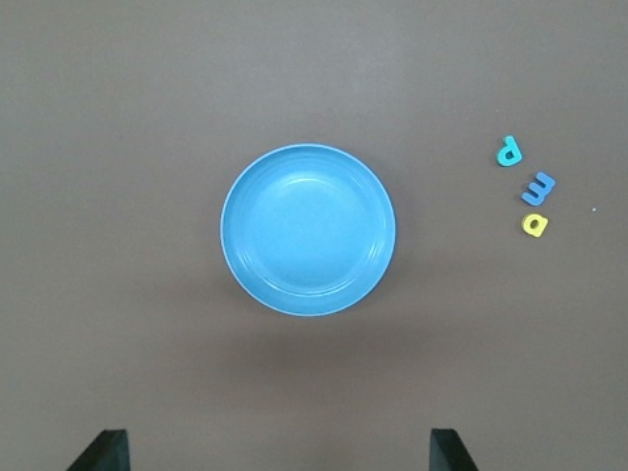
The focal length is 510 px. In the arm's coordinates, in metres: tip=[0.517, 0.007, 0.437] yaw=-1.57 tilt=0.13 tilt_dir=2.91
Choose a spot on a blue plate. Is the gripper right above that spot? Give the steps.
Blue plate: at (307, 215)
Where the gripper would land: (316, 220)
Offset right in the picture ≈ -0.010 m
Offset up in the picture ≈ 0.006 m
Picture right, in the arm's axes = (cos(yaw), sin(yaw)) = (cos(-1.57), sin(-1.57)) = (0.001, -1.000)
Picture up, in the arm's axes = (-sin(yaw), cos(yaw)) = (1.000, 0.001)
Move = offset right * picture right + offset up * picture up = -0.010 * (0.001, -1.000) + 0.006 * (1.000, 0.001) = (0.006, 0.010) m
Goal = tip + move = (0.517, 0.007) + (0.006, 0.010) = (0.523, 0.017) m
Length of the move = sqrt(0.006^2 + 0.010^2) = 0.012 m
Lined up (within 0.02 m)? 0.012 < 0.02, so yes
